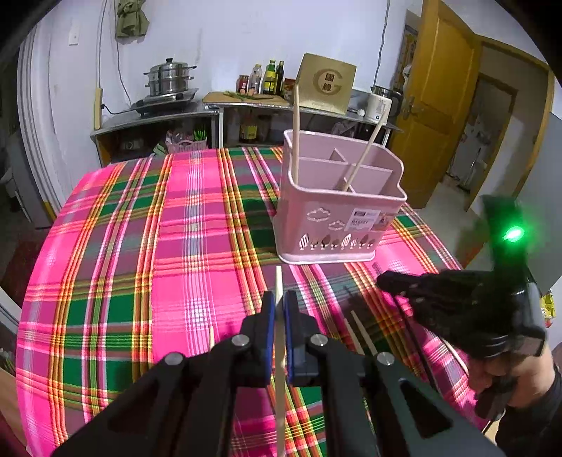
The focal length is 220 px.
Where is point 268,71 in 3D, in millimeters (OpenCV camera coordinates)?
(-60, -1100, 1081)

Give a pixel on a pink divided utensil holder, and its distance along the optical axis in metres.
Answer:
(337, 214), 0.229 metres

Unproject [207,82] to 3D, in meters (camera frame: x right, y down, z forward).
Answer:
(-0.466, -1.049, 1.082)

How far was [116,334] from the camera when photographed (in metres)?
0.170

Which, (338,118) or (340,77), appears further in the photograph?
(338,118)

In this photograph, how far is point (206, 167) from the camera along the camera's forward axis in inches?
16.72

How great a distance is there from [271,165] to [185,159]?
0.657ft

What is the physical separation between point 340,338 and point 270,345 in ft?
0.532

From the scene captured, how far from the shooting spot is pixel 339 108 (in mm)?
985

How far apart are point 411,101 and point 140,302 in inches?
65.18

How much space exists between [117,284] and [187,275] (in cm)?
9.8

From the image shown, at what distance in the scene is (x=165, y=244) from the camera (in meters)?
0.268

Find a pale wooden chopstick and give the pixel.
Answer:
[279, 281]

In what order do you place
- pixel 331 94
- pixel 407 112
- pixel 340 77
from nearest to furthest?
pixel 340 77
pixel 331 94
pixel 407 112

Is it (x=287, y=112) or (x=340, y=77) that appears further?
(x=287, y=112)

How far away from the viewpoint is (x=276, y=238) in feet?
0.976

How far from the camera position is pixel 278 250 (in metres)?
0.284

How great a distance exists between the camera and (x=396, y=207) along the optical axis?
0.751 ft

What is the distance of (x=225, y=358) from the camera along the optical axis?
0.222 feet
